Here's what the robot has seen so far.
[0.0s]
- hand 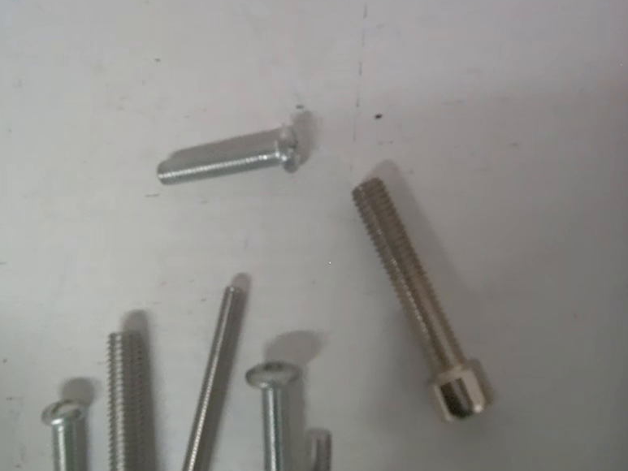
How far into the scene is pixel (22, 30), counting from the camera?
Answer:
13.5cm from the camera.
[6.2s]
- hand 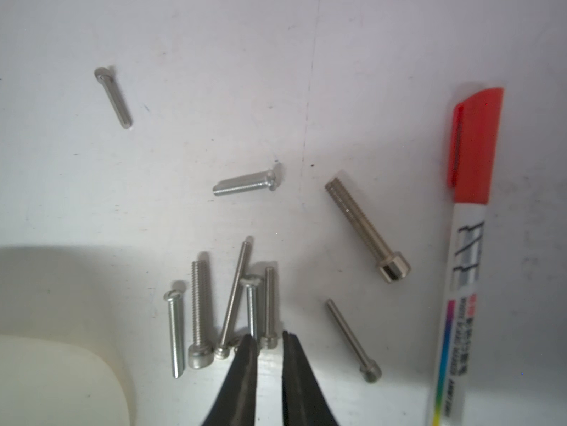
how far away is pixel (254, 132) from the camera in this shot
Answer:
Estimated at 12.2cm.
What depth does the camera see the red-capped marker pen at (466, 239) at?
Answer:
Around 10.1cm.
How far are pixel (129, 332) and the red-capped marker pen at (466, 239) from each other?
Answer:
Somewhere around 17.3cm.
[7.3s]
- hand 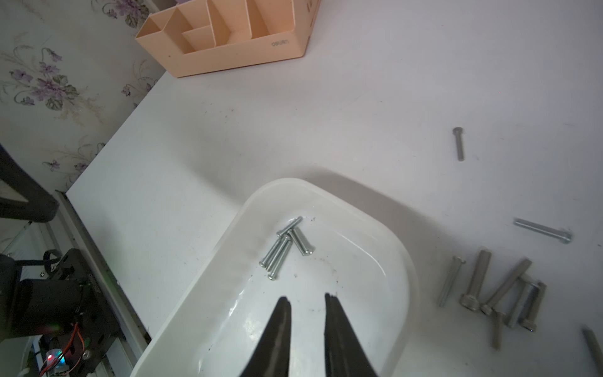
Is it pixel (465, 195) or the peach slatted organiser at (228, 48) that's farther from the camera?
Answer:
I'd go with the peach slatted organiser at (228, 48).
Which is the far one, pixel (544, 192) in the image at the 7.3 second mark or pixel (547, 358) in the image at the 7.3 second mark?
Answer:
I think pixel (544, 192) in the image at the 7.3 second mark.
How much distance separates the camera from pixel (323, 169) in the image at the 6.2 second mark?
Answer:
Looks like 11.7cm.
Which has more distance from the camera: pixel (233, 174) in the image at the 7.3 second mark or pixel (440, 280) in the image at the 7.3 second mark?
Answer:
That's pixel (233, 174) in the image at the 7.3 second mark.
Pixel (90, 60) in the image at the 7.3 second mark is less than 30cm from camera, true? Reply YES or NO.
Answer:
NO
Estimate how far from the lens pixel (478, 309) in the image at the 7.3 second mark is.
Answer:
Around 17.0cm.
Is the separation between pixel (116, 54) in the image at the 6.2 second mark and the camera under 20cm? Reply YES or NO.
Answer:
YES
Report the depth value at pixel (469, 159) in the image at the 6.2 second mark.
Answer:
About 10.1cm from the camera.
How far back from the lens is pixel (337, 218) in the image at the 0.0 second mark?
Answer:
Roughly 12.1cm.
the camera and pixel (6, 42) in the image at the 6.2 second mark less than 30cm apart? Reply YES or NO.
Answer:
YES
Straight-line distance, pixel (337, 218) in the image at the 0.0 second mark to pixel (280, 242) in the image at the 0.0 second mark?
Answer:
I get 1.4cm.
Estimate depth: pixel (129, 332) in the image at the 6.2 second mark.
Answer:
13.1cm.
